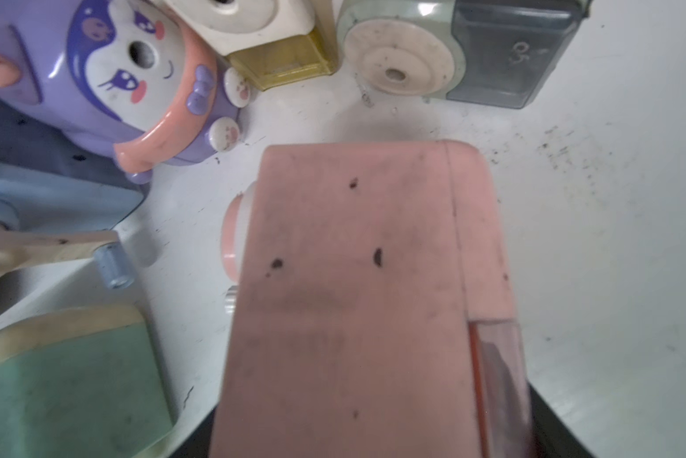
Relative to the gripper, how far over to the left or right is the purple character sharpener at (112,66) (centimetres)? 9.5 centimetres to the left.
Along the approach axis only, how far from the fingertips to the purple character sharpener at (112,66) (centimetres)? About 4.7 centimetres.
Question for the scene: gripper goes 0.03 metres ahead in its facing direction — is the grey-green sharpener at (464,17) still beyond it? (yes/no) Yes.
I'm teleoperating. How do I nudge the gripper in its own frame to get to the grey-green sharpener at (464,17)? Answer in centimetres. 2.6 centimetres to the right, then 9.2 centimetres up, then 4.8 centimetres forward.
